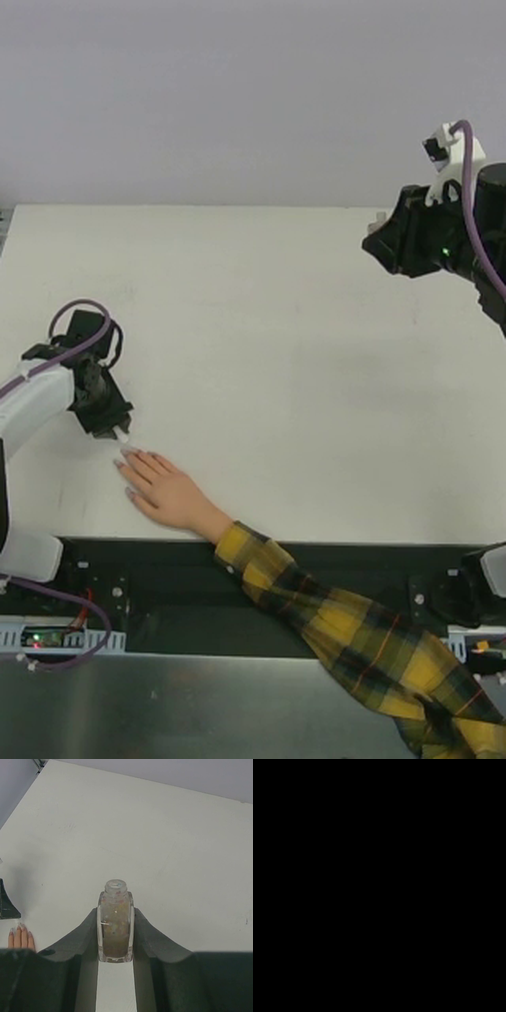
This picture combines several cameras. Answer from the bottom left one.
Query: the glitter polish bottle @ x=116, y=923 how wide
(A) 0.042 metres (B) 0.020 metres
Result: (B) 0.020 metres
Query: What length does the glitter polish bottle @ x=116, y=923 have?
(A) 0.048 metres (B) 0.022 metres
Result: (A) 0.048 metres
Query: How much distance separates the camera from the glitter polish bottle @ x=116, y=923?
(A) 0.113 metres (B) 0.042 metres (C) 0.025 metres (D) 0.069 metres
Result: (A) 0.113 metres
